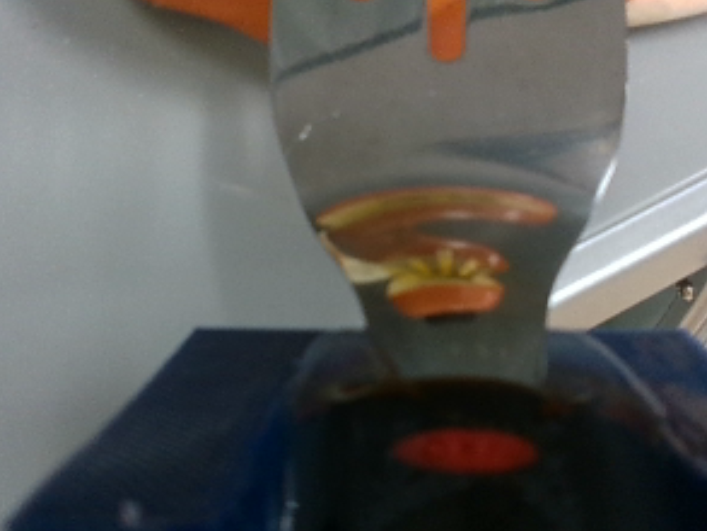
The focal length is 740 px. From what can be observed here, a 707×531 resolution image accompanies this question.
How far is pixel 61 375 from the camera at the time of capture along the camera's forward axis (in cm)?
14.7

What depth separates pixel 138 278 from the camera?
15.3 cm

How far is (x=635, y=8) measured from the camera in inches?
6.04

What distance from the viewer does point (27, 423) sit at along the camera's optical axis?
145 mm

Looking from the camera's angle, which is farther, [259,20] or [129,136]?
[129,136]

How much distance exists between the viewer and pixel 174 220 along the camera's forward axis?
157 millimetres

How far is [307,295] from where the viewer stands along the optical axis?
15.3cm

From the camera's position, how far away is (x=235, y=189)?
159 mm

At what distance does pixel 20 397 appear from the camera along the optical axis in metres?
0.146

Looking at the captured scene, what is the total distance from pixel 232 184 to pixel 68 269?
0.037 m

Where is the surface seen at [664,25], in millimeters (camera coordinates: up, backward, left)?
(56, -172, -73)

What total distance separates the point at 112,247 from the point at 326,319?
4.7 centimetres

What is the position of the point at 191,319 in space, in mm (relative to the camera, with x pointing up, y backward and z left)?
(-11, -151, 33)

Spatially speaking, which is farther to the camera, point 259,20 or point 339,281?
point 339,281

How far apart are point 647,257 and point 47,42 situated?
0.466 feet

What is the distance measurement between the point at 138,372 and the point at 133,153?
4.8 centimetres

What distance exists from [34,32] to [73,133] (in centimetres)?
2.7

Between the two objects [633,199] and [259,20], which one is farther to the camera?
[633,199]

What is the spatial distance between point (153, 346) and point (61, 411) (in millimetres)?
21

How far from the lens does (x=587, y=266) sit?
0.523ft

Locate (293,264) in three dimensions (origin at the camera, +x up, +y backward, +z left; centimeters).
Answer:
(0.0, -15.5, 1.3)
